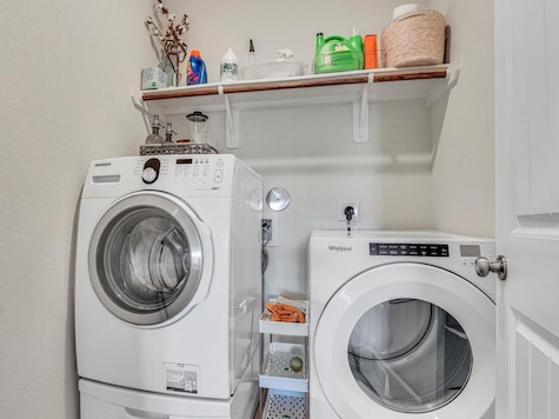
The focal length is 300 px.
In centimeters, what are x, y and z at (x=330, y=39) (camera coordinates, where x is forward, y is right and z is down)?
(156, 24, -84)

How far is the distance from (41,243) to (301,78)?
1316 millimetres

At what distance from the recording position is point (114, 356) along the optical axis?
3.33 ft

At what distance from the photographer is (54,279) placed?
102 cm

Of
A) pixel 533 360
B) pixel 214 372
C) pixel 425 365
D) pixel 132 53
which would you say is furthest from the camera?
pixel 132 53

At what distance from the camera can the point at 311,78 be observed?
4.89 feet

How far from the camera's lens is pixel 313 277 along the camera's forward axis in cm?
109

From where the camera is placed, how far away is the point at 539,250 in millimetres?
574

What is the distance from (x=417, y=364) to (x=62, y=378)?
135cm

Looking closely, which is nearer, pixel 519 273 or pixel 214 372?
pixel 519 273

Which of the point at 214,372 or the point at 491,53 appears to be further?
the point at 491,53

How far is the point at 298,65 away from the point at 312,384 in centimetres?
148

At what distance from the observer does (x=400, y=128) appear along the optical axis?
181 centimetres

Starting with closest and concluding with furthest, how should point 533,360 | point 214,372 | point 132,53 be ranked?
point 533,360 < point 214,372 < point 132,53

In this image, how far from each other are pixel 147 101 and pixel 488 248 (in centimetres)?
174

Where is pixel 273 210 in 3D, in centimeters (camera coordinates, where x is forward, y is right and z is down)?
(182, -5, 1)

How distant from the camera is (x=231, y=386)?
1.00 m

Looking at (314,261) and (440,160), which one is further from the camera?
(440,160)

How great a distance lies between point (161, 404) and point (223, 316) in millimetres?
395

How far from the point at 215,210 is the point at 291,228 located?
85 cm

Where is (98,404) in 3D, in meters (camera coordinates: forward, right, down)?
(1.03, -0.70, 0.75)

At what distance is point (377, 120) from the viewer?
182 cm

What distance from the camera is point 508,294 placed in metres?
0.69
